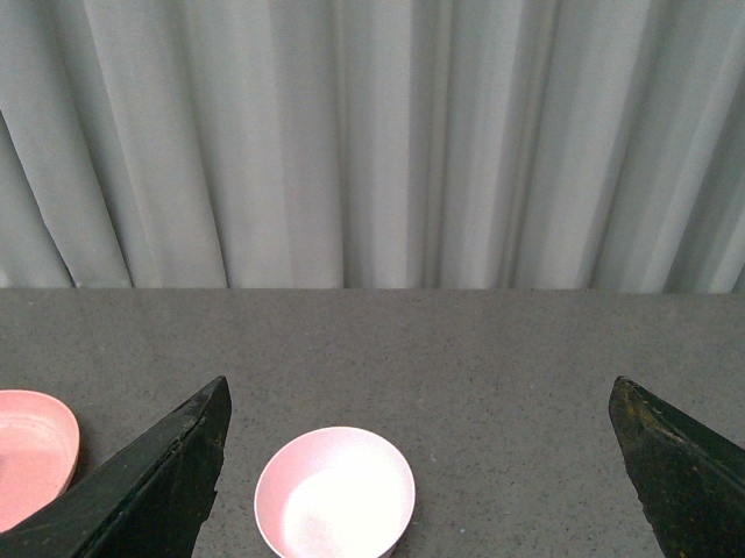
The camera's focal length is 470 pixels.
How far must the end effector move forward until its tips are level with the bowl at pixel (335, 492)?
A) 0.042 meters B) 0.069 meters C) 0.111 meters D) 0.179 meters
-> D) 0.179 meters
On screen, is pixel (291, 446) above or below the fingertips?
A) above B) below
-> B) below
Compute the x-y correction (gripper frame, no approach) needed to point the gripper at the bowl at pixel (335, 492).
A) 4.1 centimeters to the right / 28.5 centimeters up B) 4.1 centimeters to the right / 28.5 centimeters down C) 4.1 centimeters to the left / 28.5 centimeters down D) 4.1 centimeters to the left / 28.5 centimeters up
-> C) 4.1 centimeters to the left / 28.5 centimeters down
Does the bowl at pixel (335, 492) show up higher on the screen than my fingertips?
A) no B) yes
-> A) no
